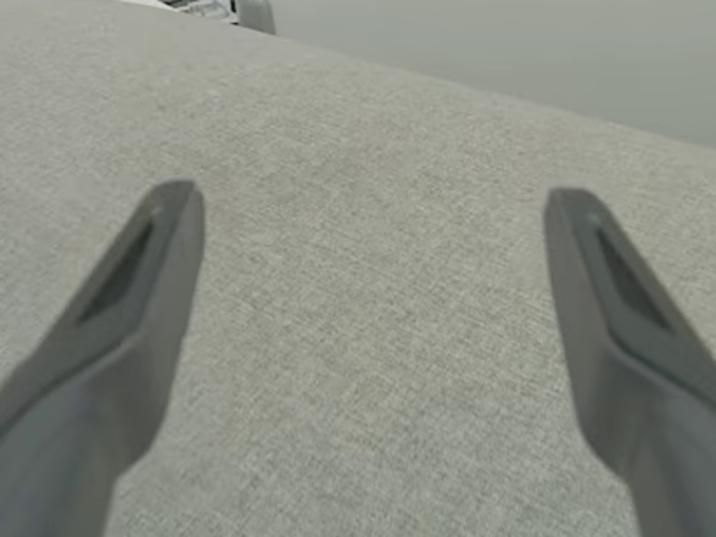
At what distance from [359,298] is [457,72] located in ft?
1.45

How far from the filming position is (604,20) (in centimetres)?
56.5

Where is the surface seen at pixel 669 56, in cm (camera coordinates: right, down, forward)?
(20.4, -13.8, 55.1)

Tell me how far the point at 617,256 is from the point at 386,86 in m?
0.32

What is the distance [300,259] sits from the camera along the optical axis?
29.6cm

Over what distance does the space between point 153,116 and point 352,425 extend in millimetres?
202

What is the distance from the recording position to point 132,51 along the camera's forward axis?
450mm

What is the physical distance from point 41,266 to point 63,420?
247 mm

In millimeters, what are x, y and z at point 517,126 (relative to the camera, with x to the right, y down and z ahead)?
(68, -60, 361)

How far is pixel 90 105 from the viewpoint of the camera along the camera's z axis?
40.0cm

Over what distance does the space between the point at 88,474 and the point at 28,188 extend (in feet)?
0.97

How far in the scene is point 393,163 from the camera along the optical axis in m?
0.34

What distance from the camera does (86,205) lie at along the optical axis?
0.33 meters

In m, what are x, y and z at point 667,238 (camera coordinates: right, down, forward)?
(0.104, -0.011, 0.293)

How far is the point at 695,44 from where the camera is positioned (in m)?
0.54

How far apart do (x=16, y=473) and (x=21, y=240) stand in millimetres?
271

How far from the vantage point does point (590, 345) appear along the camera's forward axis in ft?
0.29

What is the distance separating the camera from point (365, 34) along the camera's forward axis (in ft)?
2.40
